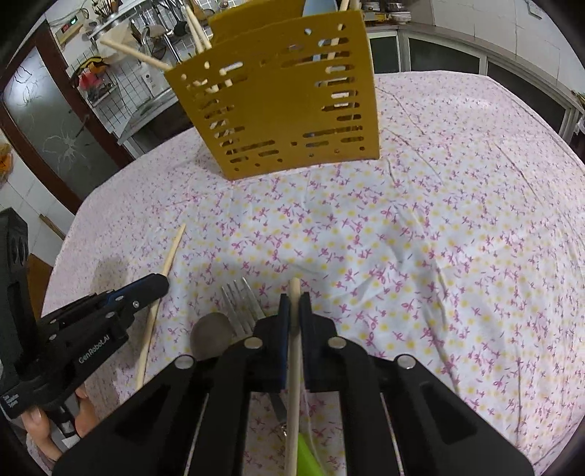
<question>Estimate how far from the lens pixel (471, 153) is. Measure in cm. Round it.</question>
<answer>Depth: 15 centimetres.</answer>
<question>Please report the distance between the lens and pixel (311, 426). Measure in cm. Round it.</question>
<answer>About 9 centimetres from the camera.</answer>
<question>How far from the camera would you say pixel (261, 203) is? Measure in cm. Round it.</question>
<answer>About 19 centimetres from the camera.</answer>
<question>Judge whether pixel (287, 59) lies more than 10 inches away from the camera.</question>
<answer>No</answer>
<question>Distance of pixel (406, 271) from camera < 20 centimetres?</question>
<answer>Yes</answer>
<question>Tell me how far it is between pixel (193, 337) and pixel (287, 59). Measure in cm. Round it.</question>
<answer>They're about 20 centimetres apart.</answer>
